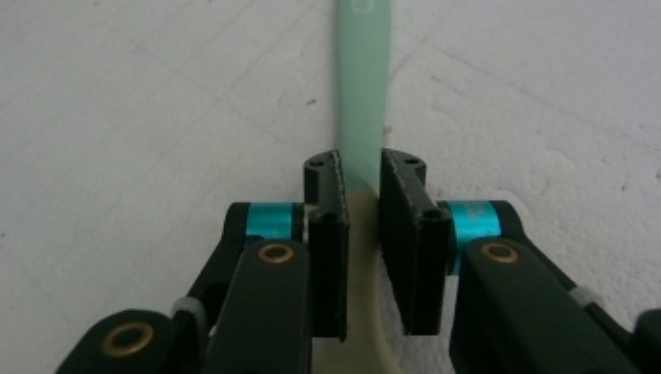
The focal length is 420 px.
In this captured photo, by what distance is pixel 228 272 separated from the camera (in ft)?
0.236

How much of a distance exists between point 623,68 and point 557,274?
0.300 feet

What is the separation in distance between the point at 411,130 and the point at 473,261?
6.1 centimetres

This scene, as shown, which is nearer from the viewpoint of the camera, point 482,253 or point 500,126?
point 482,253

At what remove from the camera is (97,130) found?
12.5 cm

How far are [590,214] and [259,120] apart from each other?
0.304 ft

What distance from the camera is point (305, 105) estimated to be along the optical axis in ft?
0.411

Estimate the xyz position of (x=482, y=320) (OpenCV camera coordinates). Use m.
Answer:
(0.022, 0.019, 0.062)

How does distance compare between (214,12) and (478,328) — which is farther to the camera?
(214,12)

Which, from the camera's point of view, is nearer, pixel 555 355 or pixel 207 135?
pixel 555 355

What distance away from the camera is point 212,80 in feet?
0.430

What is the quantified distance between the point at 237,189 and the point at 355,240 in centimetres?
3.9

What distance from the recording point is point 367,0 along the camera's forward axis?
0.141 meters

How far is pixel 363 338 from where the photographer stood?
0.284 feet

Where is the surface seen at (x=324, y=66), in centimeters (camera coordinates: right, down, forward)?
(-0.2, -3.8, 13.1)

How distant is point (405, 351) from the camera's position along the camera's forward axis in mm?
92

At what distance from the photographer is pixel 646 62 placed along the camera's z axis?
0.127 meters
